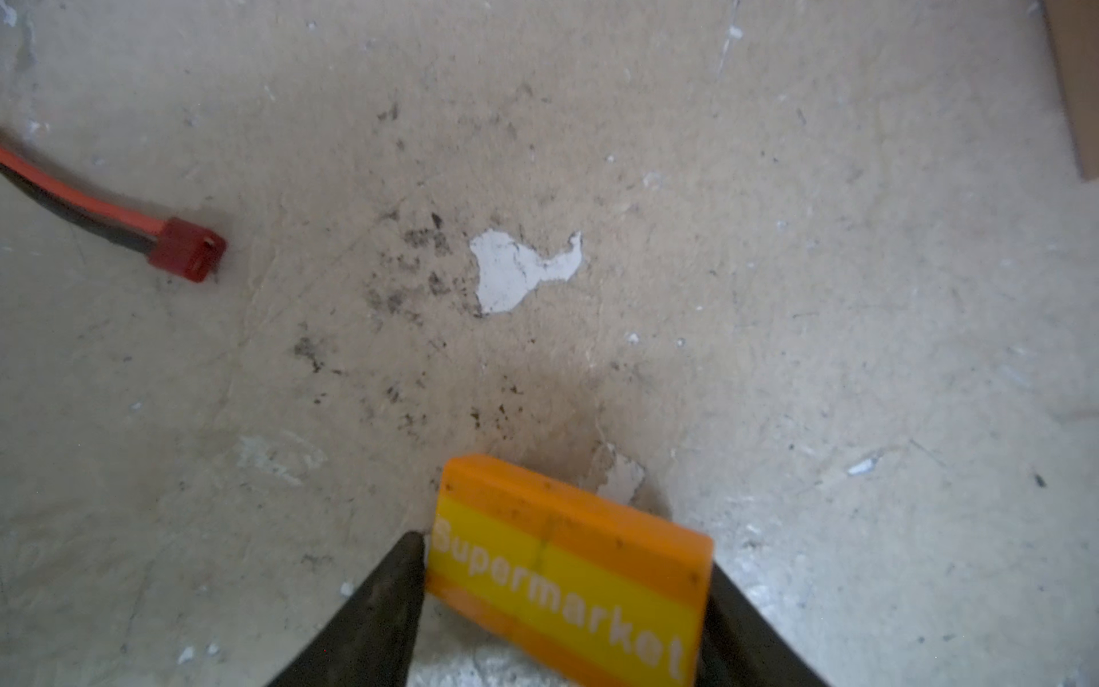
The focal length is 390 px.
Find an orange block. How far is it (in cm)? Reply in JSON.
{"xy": [577, 576], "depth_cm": 7.3}
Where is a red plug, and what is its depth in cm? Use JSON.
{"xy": [189, 251], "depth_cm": 10.0}
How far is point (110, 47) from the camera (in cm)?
11.1
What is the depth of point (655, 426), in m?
0.101
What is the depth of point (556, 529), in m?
0.076
